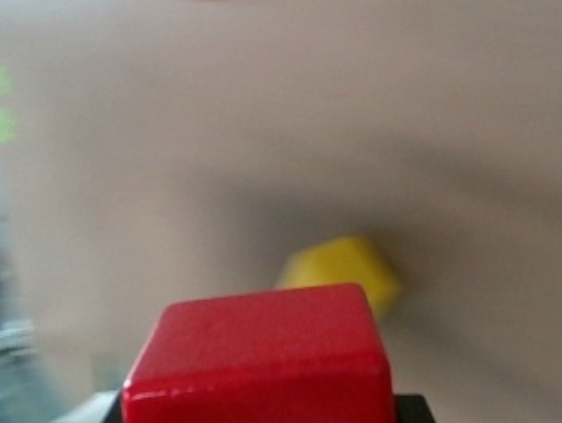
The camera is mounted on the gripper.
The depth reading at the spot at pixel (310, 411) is 13.4 cm.
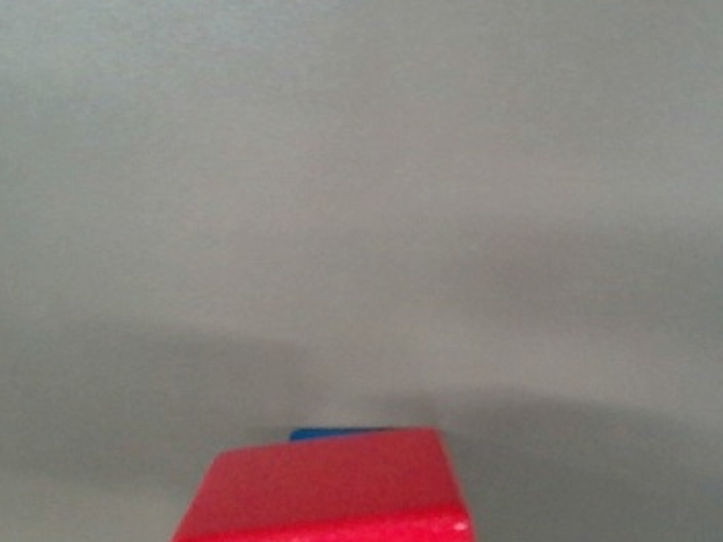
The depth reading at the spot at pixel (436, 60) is 23.0 cm.
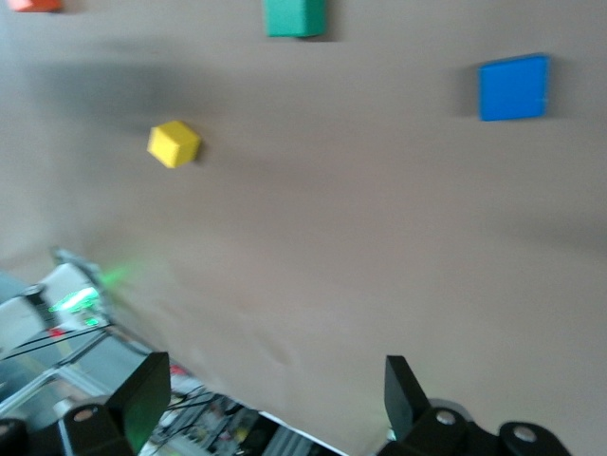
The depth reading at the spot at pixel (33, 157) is 86.9 cm.
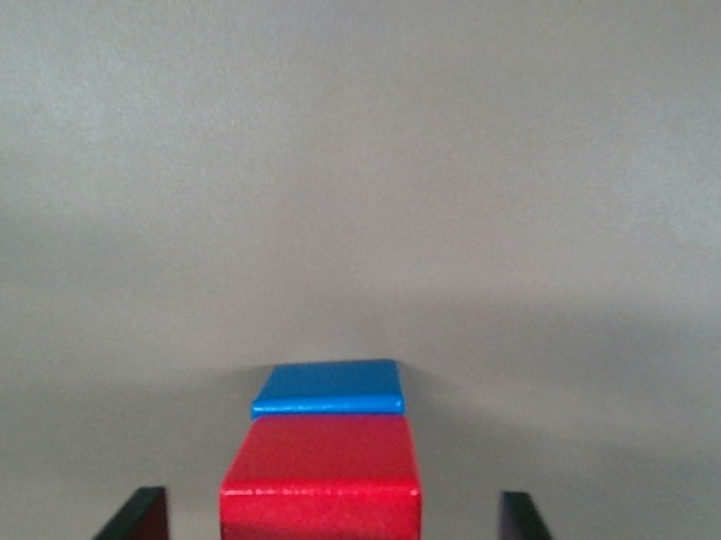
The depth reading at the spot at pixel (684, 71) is 21.9 cm.
